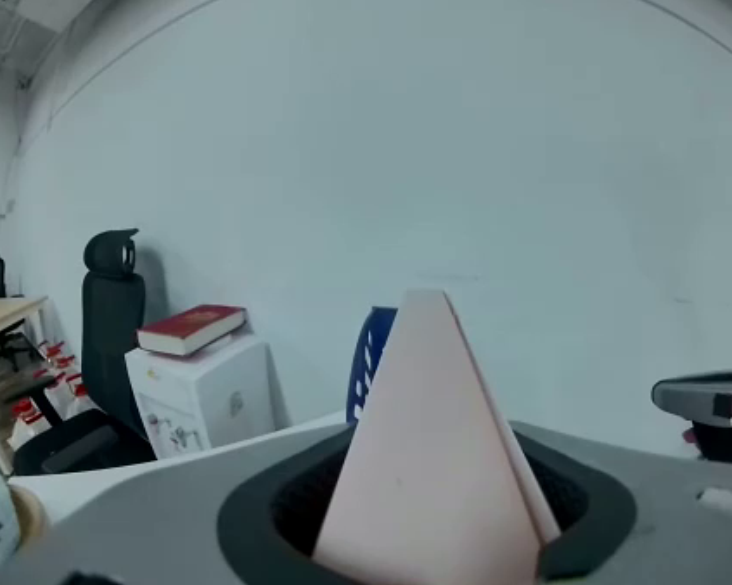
Prompt: what is distance of the surface at (366, 57) to the camera
Use cm.
Response: Around 59.6cm.

Prompt: What's the straight distance from the surface at (371, 198) over to the surface at (532, 236) (cm)?
Response: Around 42.3cm.

Prompt: Range to the surface at (371, 198) (cm)?
Response: Around 65.7cm.

